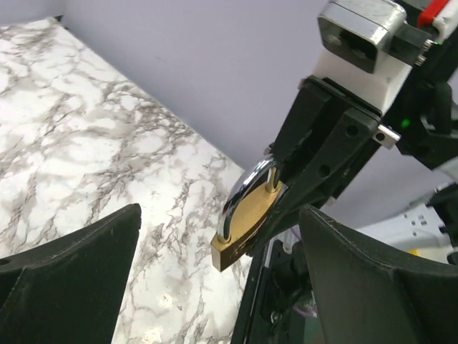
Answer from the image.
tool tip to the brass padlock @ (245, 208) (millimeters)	47
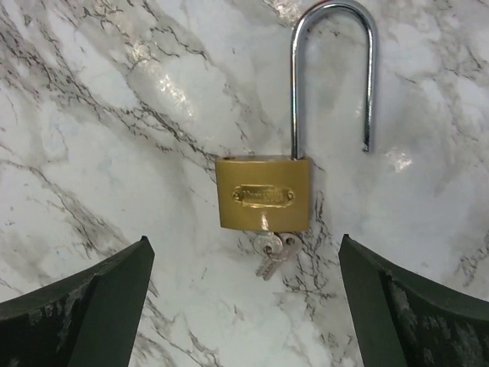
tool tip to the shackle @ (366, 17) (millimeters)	133
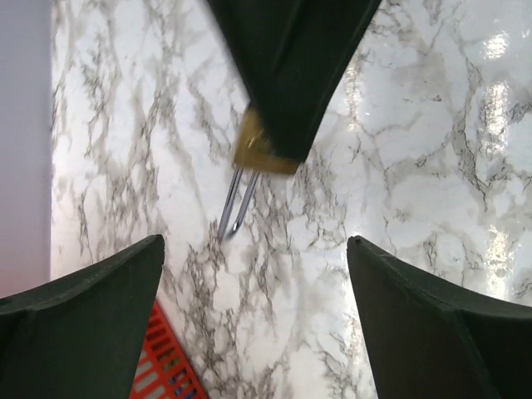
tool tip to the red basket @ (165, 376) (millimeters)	345
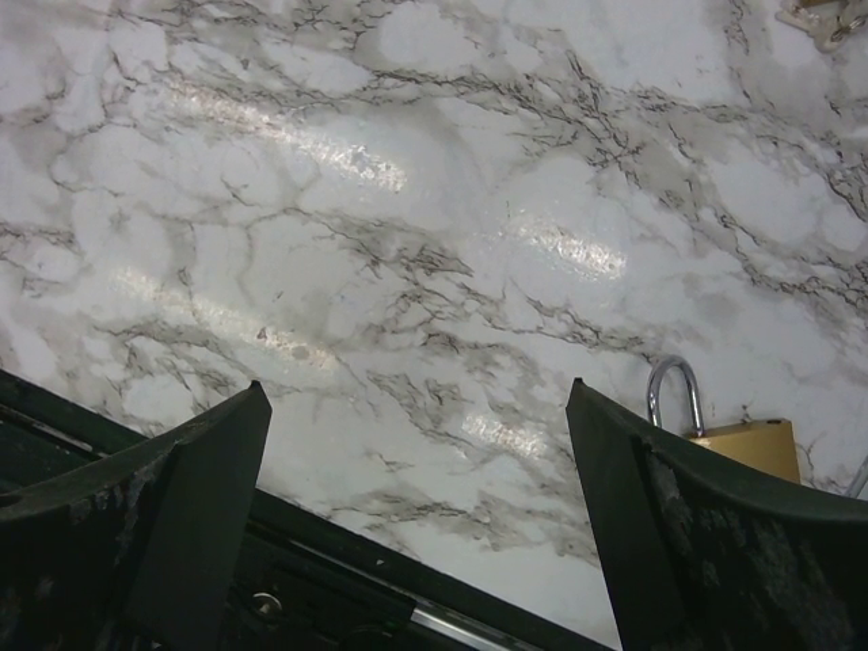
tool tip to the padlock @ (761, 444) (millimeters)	300
